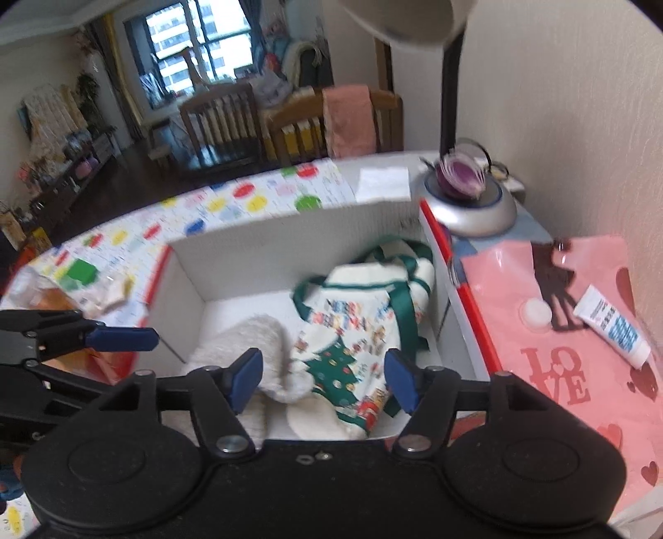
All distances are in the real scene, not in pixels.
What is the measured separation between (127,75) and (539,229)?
5.192 metres

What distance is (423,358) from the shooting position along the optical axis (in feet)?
0.941

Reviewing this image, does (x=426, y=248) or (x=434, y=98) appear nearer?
(x=426, y=248)

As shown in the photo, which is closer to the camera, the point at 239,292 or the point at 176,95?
the point at 239,292

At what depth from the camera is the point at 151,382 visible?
76 millimetres

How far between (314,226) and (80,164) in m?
3.971

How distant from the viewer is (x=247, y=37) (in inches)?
130.26

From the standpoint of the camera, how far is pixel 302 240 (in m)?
0.319

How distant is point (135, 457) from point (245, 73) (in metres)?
4.486

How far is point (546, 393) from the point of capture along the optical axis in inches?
8.52

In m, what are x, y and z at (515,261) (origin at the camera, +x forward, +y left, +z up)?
(0.317, -0.224, 0.026)

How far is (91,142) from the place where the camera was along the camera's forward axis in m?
2.864

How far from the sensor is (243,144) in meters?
1.549

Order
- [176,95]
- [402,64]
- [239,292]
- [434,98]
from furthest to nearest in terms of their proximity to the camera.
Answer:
1. [176,95]
2. [402,64]
3. [434,98]
4. [239,292]

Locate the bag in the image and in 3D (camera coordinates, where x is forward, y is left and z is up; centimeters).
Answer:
(352,331), at (29.1, -2.4, -4.5)

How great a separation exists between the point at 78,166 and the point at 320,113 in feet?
11.452

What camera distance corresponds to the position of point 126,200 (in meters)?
2.365

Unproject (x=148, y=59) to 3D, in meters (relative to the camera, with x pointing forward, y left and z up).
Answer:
(3.125, 2.648, 3.344)
